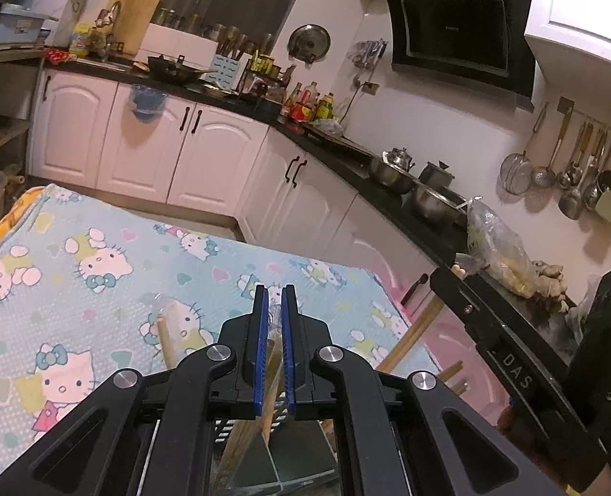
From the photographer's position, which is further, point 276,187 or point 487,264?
point 276,187

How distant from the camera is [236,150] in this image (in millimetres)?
1487

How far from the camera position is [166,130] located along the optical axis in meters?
1.261

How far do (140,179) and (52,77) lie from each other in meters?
0.744

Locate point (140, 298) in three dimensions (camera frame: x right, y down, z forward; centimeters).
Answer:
(-21.6, 7.1, 34.8)

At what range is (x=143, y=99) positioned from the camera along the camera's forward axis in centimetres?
109.1

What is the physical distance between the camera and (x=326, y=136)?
117.0 cm

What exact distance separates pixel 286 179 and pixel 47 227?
3.415 feet

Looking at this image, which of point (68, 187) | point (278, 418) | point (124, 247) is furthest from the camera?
point (68, 187)

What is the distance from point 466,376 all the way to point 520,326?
0.530 ft

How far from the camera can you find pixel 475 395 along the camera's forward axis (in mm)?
499

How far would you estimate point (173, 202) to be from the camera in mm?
1524

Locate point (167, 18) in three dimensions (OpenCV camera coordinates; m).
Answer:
(-0.843, -1.454, 1.325)

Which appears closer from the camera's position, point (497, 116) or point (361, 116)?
point (497, 116)

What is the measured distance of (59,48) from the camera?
0.970 metres

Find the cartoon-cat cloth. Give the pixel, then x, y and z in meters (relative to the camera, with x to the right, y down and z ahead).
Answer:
(70,293), at (-0.288, 0.065, 0.285)

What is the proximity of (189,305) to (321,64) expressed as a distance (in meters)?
2.056

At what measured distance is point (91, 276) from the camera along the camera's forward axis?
0.327m
